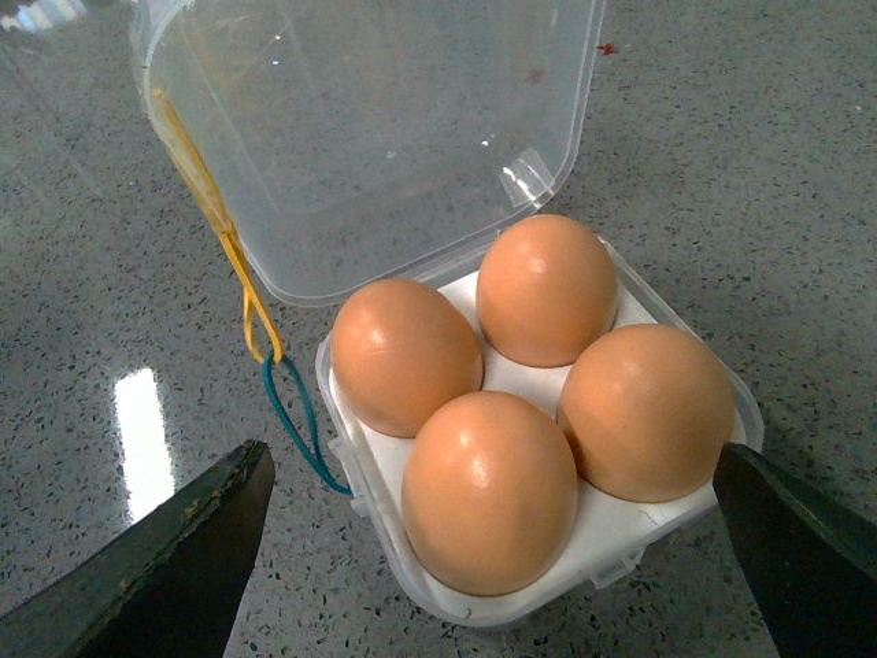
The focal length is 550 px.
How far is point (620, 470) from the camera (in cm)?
12.3
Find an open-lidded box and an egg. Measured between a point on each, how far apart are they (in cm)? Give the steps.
Open-lidded box: pixel (624, 536), depth ~ 12.4 cm
Egg: pixel (492, 485), depth ~ 11.2 cm
Difference in the image plane ~ 3.5 cm
Depth difference = 12.4 - 11.2 = 1.2 cm
Straight-line distance = sqrt(difference in the image plane**2 + depth difference**2) = sqrt(3.5**2 + 1.2**2) = 3.7 cm
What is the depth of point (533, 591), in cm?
12.1
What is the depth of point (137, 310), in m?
0.24
